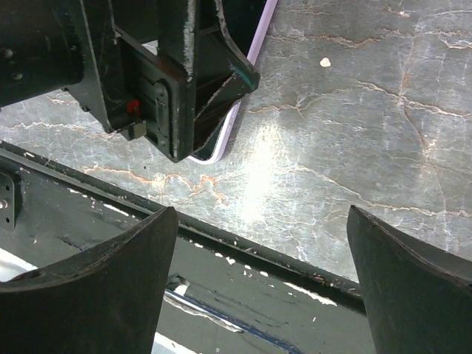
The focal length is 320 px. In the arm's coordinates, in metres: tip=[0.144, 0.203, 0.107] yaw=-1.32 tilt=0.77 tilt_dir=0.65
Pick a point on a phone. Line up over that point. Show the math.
Phone: pixel (248, 26)
Going straight down, the gripper lands at: (309, 177)
Offset right in the image: about -0.043 m
Offset up in the image: about 0.108 m
Image right, in the arm's axes = (cos(yaw), sin(yaw)) = (cos(-1.32), sin(-1.32)) = (0.248, -0.969)
Image up, in the arm's axes = (-sin(yaw), cos(yaw)) = (0.969, 0.248)
Move = offset right * image right + offset up * image up = -0.043 * (0.248, -0.969) + 0.108 * (0.969, 0.248) = (0.094, 0.068) m
New position = tip + move = (0.144, 0.203) + (0.094, 0.068) = (0.238, 0.271) m
Length of the move = sqrt(0.094^2 + 0.068^2) = 0.116 m
Lined up before moving (within 0.02 m)? 0.116 >= 0.02, so no
